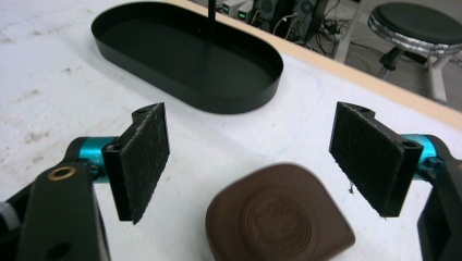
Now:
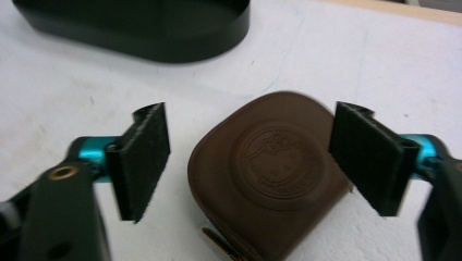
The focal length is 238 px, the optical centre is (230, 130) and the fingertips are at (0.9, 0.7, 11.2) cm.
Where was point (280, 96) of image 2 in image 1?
[289, 168]
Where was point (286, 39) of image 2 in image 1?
[305, 109]
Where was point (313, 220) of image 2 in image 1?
out of view
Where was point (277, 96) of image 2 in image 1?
[286, 167]
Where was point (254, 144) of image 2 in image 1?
[261, 204]
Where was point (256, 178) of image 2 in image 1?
[257, 234]
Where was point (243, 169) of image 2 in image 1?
[249, 223]
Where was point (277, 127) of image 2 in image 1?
[281, 194]
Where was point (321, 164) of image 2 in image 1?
[310, 233]
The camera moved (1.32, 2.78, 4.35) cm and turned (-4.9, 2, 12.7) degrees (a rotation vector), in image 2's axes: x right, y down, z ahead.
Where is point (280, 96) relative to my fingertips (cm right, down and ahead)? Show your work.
Match in image 1: (289, 168)
Lens distortion: small
Corrected for the turn = (289, 168) rotated by (4.9, -2, -12.7) degrees = (284, 135)
Parallax in y = 135 - 96 = 39 px
Pixels from centre = 135 - 130 = 5 px
Depth = (focal length * move down - pixels from centre * move ahead) / parallax = (238 * 2.78 - 5 * 4.35) / 39 = (661.64 - 21.75) / 39 = 639.89 / 39 = 16.4 cm
Right of the camera = (x - centre x) * depth / focal length = (280 - 230) * 16.4 / 238 = 3.4 cm
Down from the camera = (y - centre y) * depth / focal length = (96 - 130) * 16.4 / 238 = -2.3 cm
Offset = (right, down, depth) - fingertips = (3.4, -2.3, 16.4) - (0.9, 0.7, 11.2) = (2.5, -3.0, 5.2) cm
Between the fingers? no
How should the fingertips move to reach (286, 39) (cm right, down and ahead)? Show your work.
Match in image 1: (305, 109)
Lens distortion: small
Corrected for the turn = (305, 109) rotated by (4.9, -2, -12.7) degrees = (288, 74)
Parallax in y = 74 - 39 = 35 px
Pixels from centre = 74 - 130 = -56 px
Depth = (focal length * move down - pixels from centre * move ahead) / parallax = (238 * 2.78 - (-56) * 4.35) / 35 = (661.64 - (-243.6)) / 35 = 905.24 / 35 = 25.9 cm
Right of the camera = (x - centre x) * depth / focal length = (286 - 230) * 25.9 / 238 = 6.1 cm
Down from the camera = (y - centre y) * depth / focal length = (39 - 130) * 25.9 / 238 = -9.9 cm
Offset = (right, down, depth) - fingertips = (6.1, -9.9, 25.9) - (0.9, 0.7, 11.2) = (5.2, -10.6, 14.7) cm
Between the fingers? no
